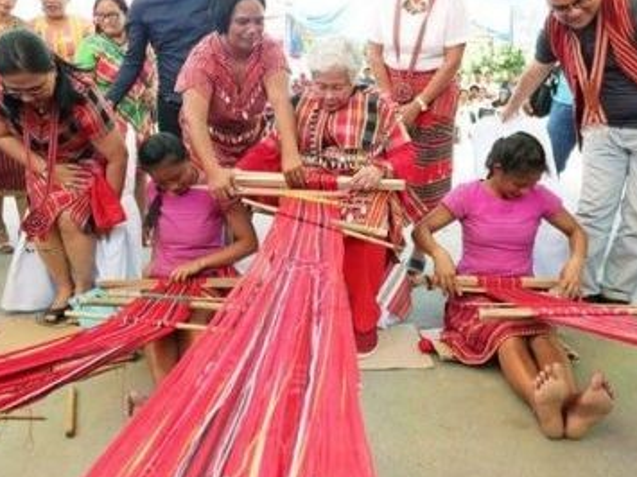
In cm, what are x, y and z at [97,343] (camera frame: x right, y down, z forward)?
(-41, 19, 125)

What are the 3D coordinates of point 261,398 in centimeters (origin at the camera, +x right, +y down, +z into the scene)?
(-6, 18, 76)

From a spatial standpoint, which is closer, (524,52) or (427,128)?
(427,128)

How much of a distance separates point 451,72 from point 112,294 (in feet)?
5.34

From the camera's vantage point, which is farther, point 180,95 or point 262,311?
point 180,95

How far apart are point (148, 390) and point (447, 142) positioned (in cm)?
156

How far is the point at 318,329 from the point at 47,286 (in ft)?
5.82

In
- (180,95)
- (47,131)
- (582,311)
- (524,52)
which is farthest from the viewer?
(524,52)

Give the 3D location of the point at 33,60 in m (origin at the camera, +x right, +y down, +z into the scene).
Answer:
(-0.87, -0.55, 2.07)

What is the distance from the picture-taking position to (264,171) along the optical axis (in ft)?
7.01

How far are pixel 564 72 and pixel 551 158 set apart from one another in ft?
1.54

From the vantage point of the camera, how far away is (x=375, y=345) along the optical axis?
224 cm

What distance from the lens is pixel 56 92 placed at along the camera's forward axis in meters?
2.25

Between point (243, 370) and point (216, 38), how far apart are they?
1.62 m

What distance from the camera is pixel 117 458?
58 centimetres

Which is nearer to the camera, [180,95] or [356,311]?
[356,311]

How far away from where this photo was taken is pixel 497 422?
1.77 meters

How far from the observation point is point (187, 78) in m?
2.24

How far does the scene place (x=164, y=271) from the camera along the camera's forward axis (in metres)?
2.13

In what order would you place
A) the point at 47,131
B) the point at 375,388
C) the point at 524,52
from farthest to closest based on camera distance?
1. the point at 524,52
2. the point at 47,131
3. the point at 375,388

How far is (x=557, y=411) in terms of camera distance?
1.66 meters

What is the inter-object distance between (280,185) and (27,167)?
3.19ft

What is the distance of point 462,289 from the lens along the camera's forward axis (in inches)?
80.9
